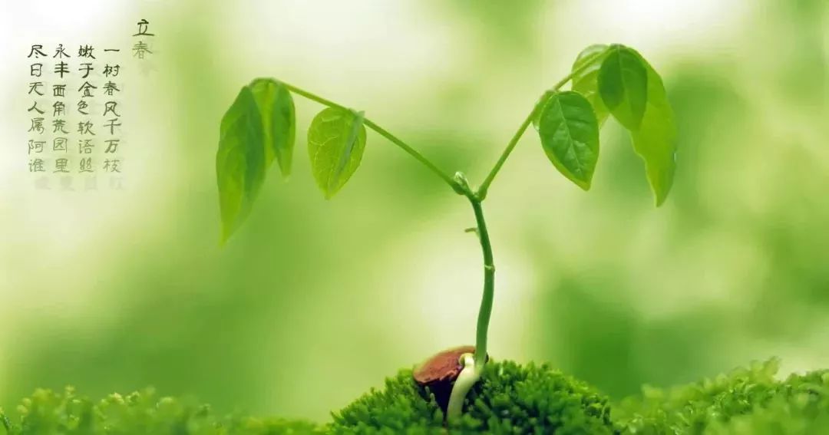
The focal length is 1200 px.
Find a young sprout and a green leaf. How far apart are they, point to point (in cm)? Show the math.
Young sprout: pixel (551, 120), depth ≈ 22.2 cm
Green leaf: pixel (239, 161), depth ≈ 21.1 cm
Gap across the image ≈ 5.7 cm
Depth gap = 22.2 - 21.1 = 1.1 cm
Total distance = √(gap across the image² + depth gap²) = √(5.7² + 1.1²) = 5.8 cm
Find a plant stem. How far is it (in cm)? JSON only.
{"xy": [379, 132], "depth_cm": 23.6}
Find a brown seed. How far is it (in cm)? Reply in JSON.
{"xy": [442, 374], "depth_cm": 24.4}
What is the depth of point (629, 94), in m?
0.215
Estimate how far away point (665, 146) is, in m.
0.224
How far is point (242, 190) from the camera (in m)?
0.210
